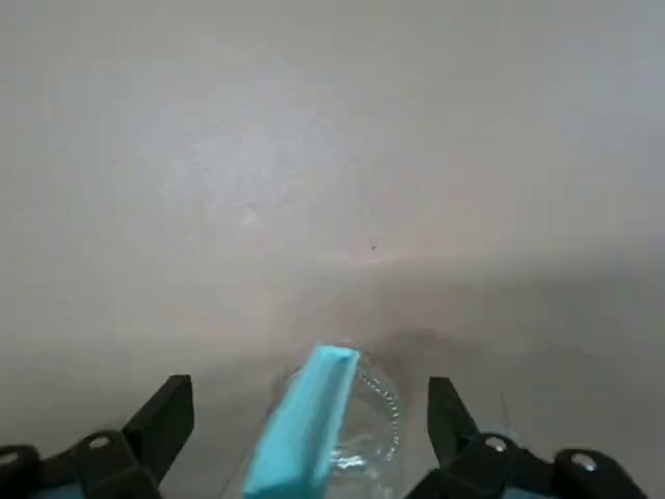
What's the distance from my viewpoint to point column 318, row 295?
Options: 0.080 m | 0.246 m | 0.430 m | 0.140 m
0.246 m
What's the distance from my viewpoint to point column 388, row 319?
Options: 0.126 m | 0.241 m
0.241 m
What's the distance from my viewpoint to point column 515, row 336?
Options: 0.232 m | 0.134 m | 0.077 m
0.232 m
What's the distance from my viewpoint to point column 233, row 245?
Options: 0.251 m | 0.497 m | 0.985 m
0.251 m
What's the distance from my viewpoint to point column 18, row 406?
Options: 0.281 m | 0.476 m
0.281 m
